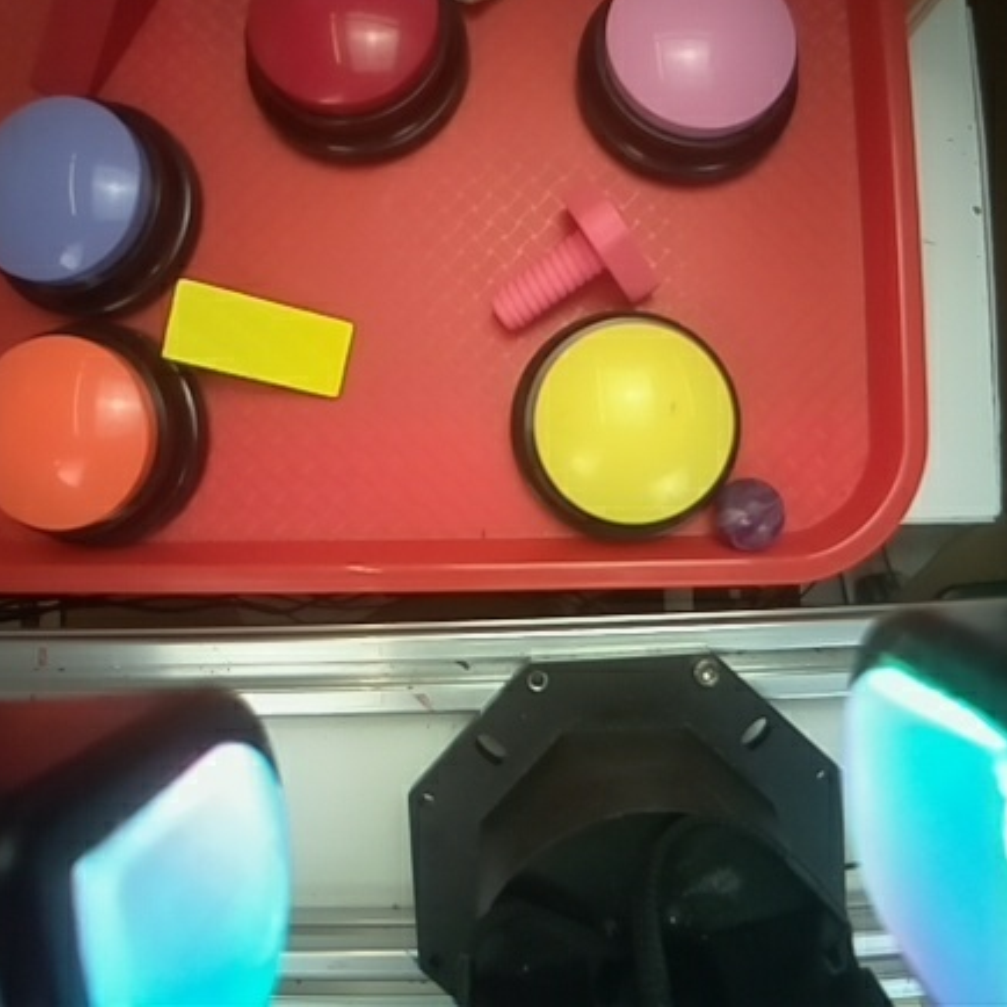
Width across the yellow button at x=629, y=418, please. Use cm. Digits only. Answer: 8.0
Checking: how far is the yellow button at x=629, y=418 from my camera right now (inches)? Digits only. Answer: 10.4
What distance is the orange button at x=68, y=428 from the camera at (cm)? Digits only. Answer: 25.8
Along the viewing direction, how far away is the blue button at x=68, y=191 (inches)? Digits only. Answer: 10.2
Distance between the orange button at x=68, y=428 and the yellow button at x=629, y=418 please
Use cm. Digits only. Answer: 19.5
